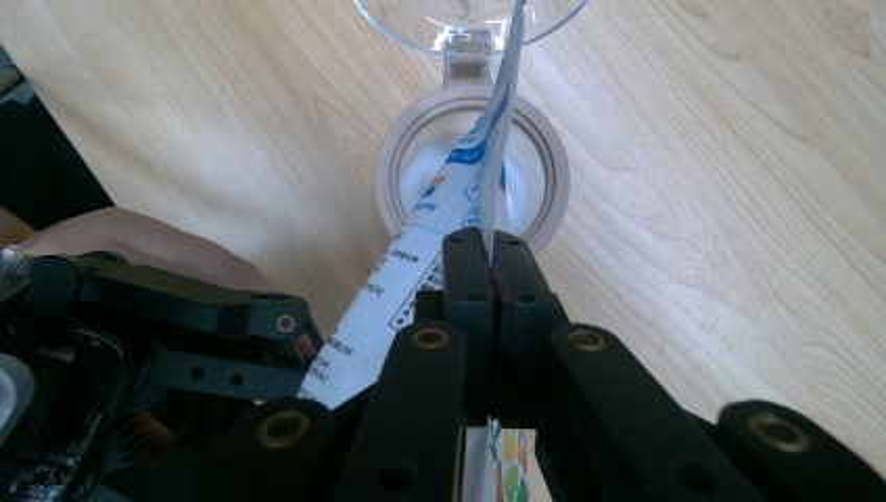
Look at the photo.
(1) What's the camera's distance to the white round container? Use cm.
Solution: approximately 18.7 cm
